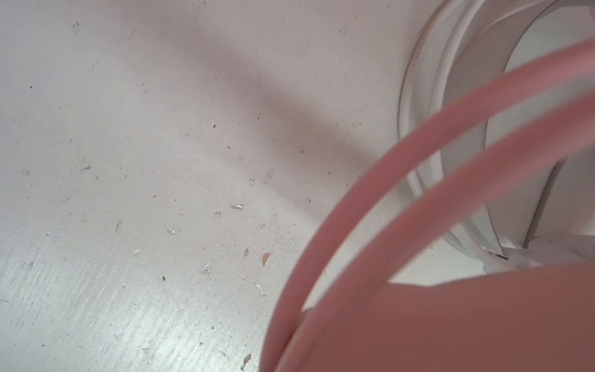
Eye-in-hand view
does the point at [77, 113] exceed 0.07 metres in distance from the camera
a: Yes
b: No
a
Say which is nearer to the lens: the point at [96, 317] or the point at [257, 326].
a: the point at [257, 326]
b: the point at [96, 317]
b
Depth to the point at [201, 37], please.
a: 0.28 metres
b: 0.19 metres
b
In this picture, how far from the camera is the point at [274, 27]?
a: 0.43 metres
b: 0.09 metres
c: 0.20 metres
d: 0.04 metres
c
How far back from the lens is the point at [204, 318]?
a: 0.21 metres
b: 0.06 metres
c: 0.11 metres
d: 0.41 metres
a
